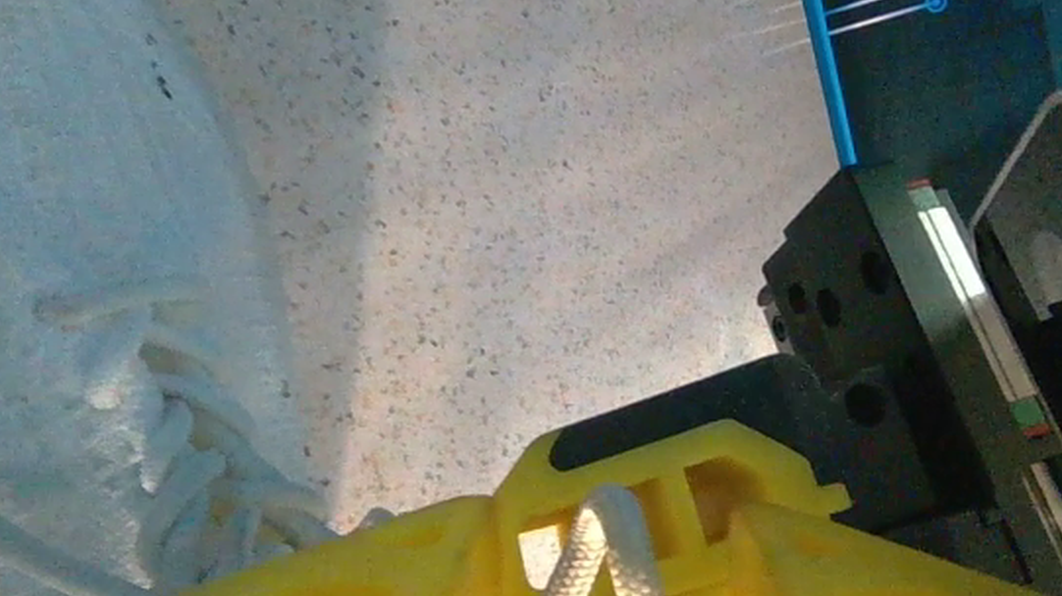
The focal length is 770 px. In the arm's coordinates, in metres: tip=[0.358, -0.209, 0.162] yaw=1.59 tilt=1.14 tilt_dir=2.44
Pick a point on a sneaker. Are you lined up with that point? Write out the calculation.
Sneaker: at (134, 404)
Spot straight below the gripper: (612, 542)
Offset right in the image ≈ -0.015 m
Offset up in the image ≈ 0.021 m
Image right, in the arm's axes = (cos(yaw), sin(yaw)) = (cos(1.59), sin(1.59)) = (-0.019, 1.000)
Image up, in the arm's axes = (-sin(yaw), cos(yaw)) = (-1.000, -0.019)
Move = offset right * image right + offset up * image up = -0.015 * (-0.019, 1.000) + 0.021 * (-1.000, -0.019) = (-0.021, -0.015) m
Target = tip + move = (0.358, -0.209) + (-0.021, -0.015) = (0.337, -0.224) m
Length of the move = sqrt((-0.021)^2 + (-0.015)^2) = 0.026 m
Lined up (within 0.02 m)? 0.026 >= 0.02, so no
